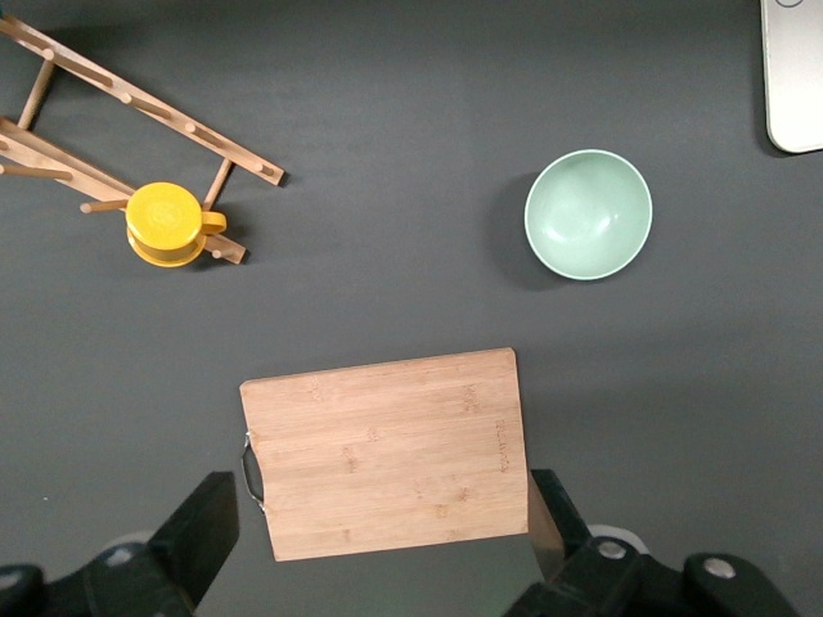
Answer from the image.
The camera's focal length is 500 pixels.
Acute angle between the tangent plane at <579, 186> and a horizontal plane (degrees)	21
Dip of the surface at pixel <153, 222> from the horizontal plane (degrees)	27
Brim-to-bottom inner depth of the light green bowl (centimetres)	3.7
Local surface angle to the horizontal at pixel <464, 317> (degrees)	0
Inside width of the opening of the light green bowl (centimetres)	12.3
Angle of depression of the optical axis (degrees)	81
